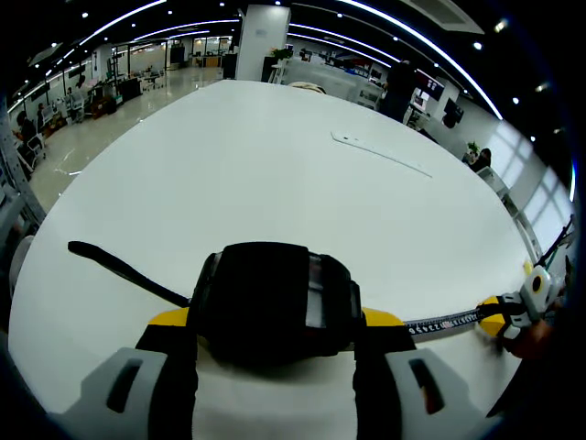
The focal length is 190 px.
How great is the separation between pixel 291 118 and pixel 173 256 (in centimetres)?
39.0

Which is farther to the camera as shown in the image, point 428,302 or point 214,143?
point 214,143

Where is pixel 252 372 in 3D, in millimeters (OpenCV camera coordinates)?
(-23, 101, 101)

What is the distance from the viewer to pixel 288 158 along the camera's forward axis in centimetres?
27.6

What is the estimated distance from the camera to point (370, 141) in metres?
0.42

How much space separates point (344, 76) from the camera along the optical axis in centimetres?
85.2

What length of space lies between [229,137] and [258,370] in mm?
319

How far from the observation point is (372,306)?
0.15 meters

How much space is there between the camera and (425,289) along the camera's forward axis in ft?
0.55

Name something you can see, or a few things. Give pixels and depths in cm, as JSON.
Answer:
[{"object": "black tape measure case", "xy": [276, 301], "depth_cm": 6.6}]

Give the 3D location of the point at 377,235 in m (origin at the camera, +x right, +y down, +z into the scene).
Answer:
(0.108, 0.013, 0.207)

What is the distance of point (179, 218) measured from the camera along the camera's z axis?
0.556ft

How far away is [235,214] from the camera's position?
0.611 feet

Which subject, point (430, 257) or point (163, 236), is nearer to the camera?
point (163, 236)

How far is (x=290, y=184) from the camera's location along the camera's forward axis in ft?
0.77

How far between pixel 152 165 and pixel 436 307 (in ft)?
1.32

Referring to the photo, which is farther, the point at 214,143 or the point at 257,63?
the point at 257,63

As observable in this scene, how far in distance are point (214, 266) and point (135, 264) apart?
109mm
